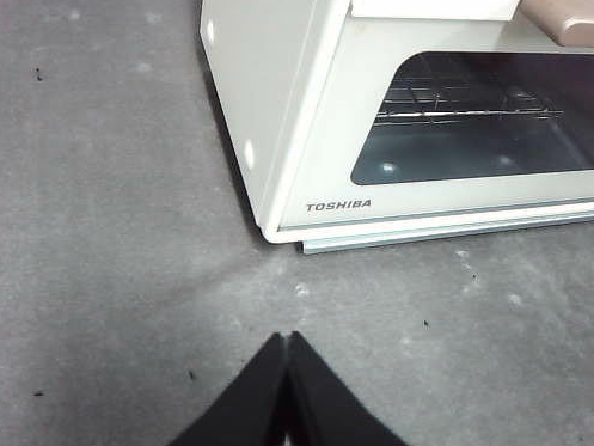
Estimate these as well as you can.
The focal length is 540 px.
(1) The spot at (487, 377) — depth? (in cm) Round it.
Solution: ~33 cm
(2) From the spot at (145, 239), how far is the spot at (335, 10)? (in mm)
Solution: ~191 mm
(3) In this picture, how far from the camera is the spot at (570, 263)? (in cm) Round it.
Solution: ~41 cm
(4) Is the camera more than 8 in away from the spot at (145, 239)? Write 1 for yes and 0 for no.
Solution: 1
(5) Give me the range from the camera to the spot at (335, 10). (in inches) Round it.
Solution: ~8 in
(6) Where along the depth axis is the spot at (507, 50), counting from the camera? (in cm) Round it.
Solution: ~25 cm
